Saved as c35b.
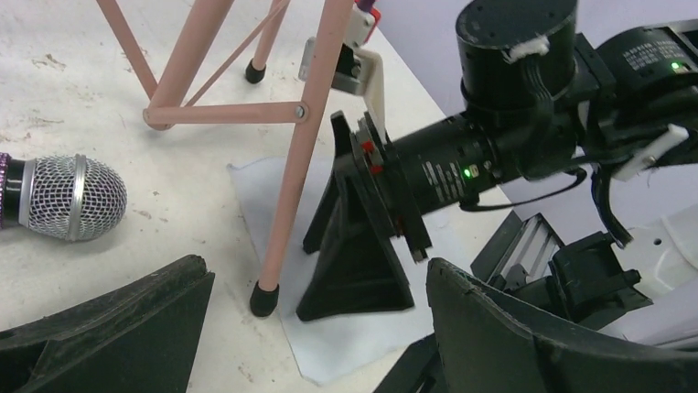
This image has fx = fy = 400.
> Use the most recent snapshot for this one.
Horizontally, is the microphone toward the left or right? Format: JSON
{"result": "left"}
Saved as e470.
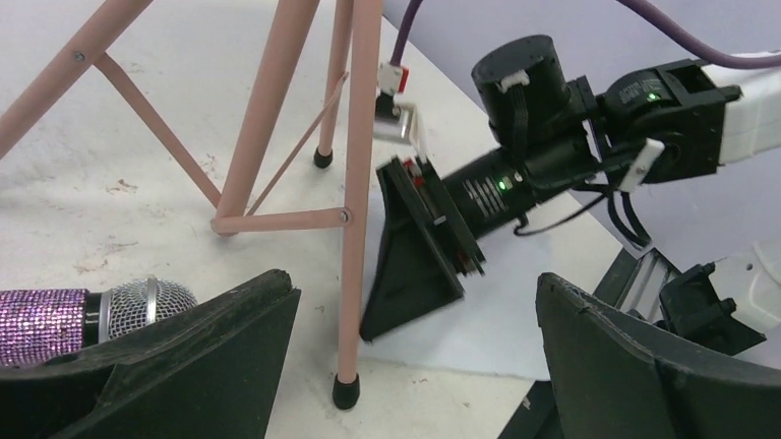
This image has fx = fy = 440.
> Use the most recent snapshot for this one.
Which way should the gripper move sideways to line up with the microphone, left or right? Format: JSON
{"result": "left"}
